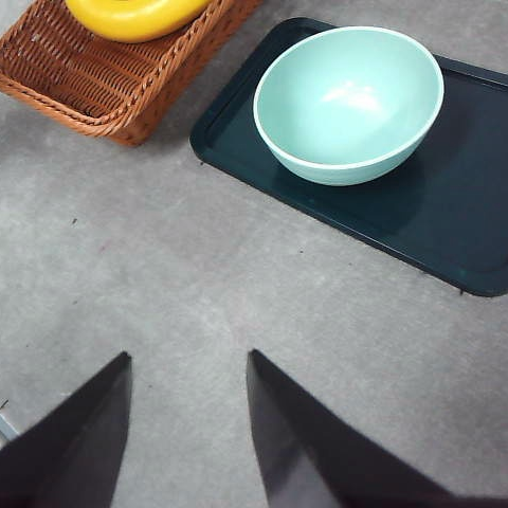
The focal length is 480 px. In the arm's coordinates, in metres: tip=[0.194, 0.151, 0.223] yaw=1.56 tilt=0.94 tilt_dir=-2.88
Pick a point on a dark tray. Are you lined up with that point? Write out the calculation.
Dark tray: pixel (440, 212)
Where the gripper would land if it went straight down: (296, 460)
Offset right in the image: about 0.112 m
Offset up in the image: about 0.150 m
Image right, in the arm's axes = (cos(yaw), sin(yaw)) = (cos(1.56), sin(1.56)) = (0.011, 1.000)
Image up, in the arm's axes = (-sin(yaw), cos(yaw)) = (-1.000, 0.011)
Move = offset right * image right + offset up * image up = 0.112 * (0.011, 1.000) + 0.150 * (-1.000, 0.011) = (-0.149, 0.114) m
New position = tip + move = (0.194, 0.151) + (-0.149, 0.114) = (0.045, 0.265) m
Length of the move = sqrt((-0.149)^2 + 0.114^2) = 0.188 m
Lined up (within 0.02 m)? 0.188 >= 0.02, so no
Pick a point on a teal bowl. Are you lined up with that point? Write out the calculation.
Teal bowl: pixel (349, 101)
Where the gripper would land if it went straight down: (296, 460)
Offset right in the image: about 0.069 m
Offset up in the image: about 0.253 m
Image right, in the arm's axes = (cos(yaw), sin(yaw)) = (cos(1.56), sin(1.56)) = (0.011, 1.000)
Image up, in the arm's axes = (-sin(yaw), cos(yaw)) = (-1.000, 0.011)
Move = offset right * image right + offset up * image up = 0.069 * (0.011, 1.000) + 0.253 * (-1.000, 0.011) = (-0.252, 0.072) m
New position = tip + move = (0.194, 0.151) + (-0.252, 0.072) = (-0.058, 0.223) m
Length of the move = sqrt((-0.252)^2 + 0.072^2) = 0.262 m
Lined up (within 0.02 m)? 0.262 >= 0.02, so no
